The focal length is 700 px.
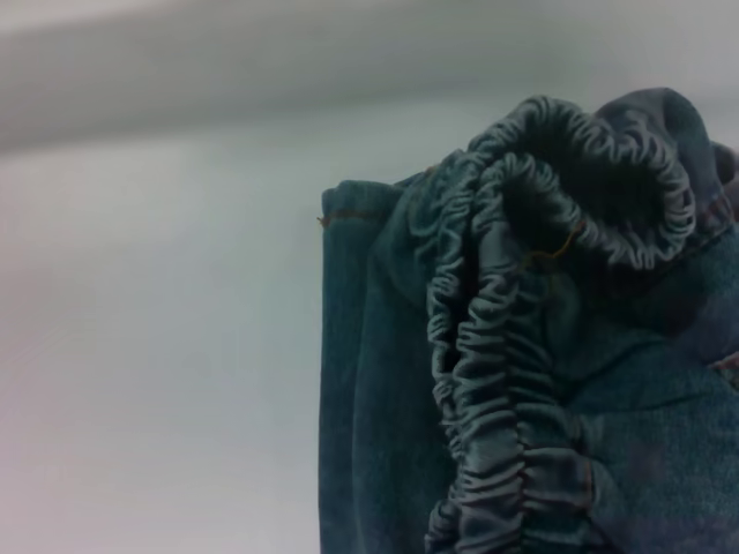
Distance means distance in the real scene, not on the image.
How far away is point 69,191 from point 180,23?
0.09 m

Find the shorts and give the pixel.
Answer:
(370,394)

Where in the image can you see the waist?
(497, 382)

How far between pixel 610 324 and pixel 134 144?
0.21 meters

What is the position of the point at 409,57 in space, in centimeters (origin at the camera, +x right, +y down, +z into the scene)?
(1.4, -9.8, 31.1)

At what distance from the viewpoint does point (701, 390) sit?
22.4 cm

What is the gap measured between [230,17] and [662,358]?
23.4 cm

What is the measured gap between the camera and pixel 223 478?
0.26 metres

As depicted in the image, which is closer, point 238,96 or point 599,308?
point 599,308

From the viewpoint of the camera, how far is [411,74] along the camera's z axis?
0.31 m

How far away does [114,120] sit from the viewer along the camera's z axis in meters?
0.31

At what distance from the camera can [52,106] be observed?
1.028 ft

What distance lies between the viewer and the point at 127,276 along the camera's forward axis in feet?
0.94

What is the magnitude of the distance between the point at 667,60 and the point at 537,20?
0.06 metres

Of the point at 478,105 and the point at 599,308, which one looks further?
the point at 478,105

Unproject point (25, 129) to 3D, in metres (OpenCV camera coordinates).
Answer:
(-0.153, -0.065, 0.308)

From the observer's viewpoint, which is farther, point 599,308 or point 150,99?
point 150,99

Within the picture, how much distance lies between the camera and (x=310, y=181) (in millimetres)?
296

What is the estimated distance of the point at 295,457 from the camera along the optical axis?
261mm
